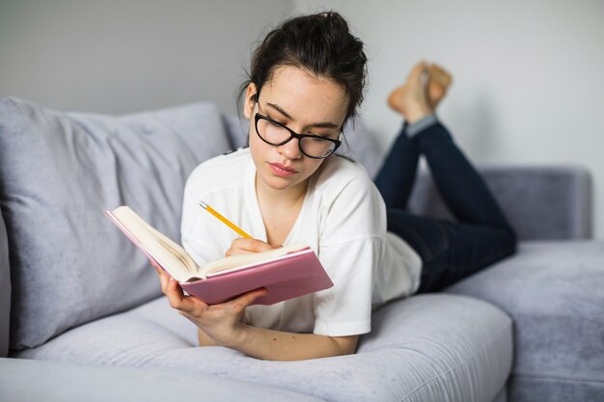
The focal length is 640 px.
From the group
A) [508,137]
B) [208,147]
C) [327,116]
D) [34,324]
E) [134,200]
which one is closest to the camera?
[327,116]

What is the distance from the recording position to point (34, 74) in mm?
1842

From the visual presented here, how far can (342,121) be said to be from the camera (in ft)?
3.83

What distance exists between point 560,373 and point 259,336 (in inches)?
35.6

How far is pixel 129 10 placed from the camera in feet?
7.22

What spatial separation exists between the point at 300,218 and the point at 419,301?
51 cm

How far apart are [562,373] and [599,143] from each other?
150 centimetres

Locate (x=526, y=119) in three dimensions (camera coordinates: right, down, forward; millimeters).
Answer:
(1020, -373, 2930)

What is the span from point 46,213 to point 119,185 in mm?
267

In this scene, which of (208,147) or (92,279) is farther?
(208,147)

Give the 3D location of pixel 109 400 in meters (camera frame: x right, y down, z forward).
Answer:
(-0.25, 0.26, 0.84)

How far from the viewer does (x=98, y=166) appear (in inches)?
62.6

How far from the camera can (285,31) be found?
1196mm

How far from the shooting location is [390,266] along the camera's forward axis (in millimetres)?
1598

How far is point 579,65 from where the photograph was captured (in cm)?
281

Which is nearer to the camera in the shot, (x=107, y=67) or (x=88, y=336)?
(x=88, y=336)

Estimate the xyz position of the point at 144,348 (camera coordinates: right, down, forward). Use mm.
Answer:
(-307, 287, 1255)

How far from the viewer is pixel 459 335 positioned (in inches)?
56.1

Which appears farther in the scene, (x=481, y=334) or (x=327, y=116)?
(x=481, y=334)

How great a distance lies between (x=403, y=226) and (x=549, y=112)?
4.42 ft

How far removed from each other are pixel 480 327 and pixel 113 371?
0.89 m

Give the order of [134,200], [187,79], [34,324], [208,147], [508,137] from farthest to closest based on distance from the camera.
[508,137] > [187,79] > [208,147] > [134,200] > [34,324]

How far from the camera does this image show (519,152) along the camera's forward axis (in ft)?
9.73
